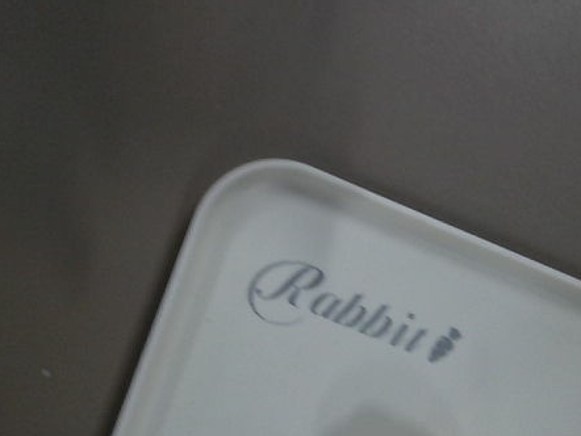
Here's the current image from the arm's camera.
The surface at [45, 162] — depth, in centimeters? Round it. Digits only.

24

What's the distance to the surface at [296, 240] from the camera position, in centimeters? Round it. Digits only.

25

the surface at [465, 131] further than 60 cm from cam
Reply YES or NO.

NO.

What's the distance to the surface at [147, 1] from the camera position, in centimeters? Round it. Digits only.

25

Please tell me the depth of the surface at [535, 86] as seen from the camera. I need it in centimeters. Round it. Digits only.

26

What's the depth to the surface at [388, 47], in centimeters? Round it. Digits only.

25

What's the depth of the surface at [444, 302] in this frame, in centimeters? Round it. Digits only.

25

Estimate the true distance between the surface at [147, 1] and the surface at [45, 162]. I need it in centimeters. Round it. Digits only.

8

